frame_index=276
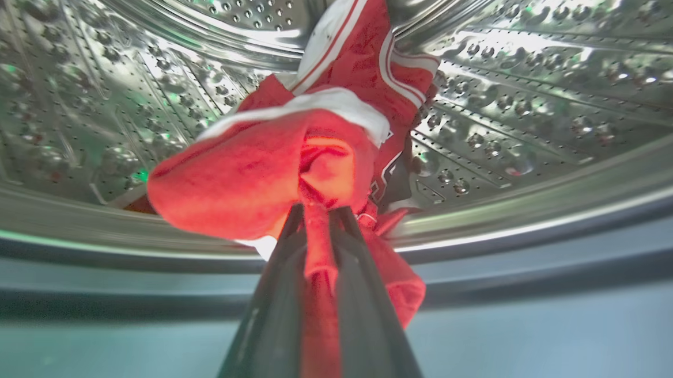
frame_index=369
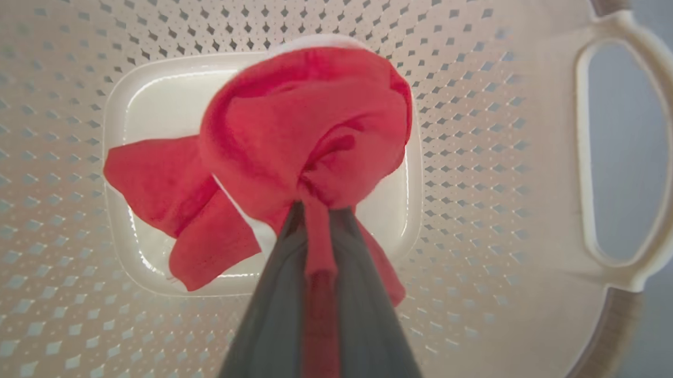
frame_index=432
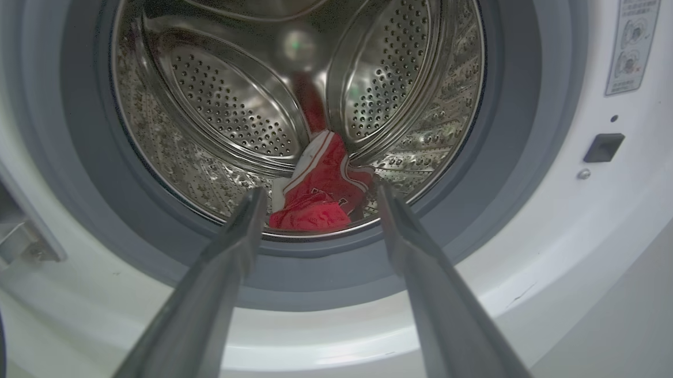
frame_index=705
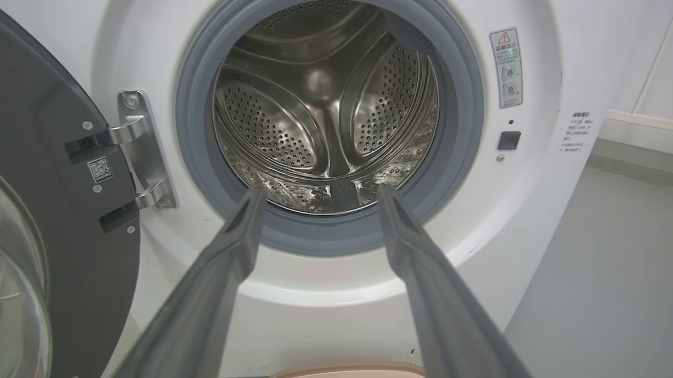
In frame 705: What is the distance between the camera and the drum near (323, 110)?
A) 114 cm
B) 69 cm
B

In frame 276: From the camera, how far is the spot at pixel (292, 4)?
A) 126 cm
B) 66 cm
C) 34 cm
C

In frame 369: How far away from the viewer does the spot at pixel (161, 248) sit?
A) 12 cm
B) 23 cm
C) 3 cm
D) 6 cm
B

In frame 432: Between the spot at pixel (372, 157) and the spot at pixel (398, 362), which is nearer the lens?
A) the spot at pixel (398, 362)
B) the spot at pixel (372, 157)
A

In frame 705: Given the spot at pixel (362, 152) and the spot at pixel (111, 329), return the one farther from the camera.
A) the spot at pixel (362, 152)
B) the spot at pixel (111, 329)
A

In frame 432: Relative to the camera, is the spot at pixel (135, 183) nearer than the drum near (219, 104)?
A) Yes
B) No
A

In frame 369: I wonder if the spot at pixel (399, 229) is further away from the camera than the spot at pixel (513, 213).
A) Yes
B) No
A

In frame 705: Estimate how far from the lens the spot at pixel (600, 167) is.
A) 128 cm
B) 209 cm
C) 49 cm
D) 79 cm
A

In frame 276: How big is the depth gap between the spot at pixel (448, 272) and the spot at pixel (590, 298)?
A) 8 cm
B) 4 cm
B

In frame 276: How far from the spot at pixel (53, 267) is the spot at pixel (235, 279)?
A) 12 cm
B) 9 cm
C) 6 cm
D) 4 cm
B

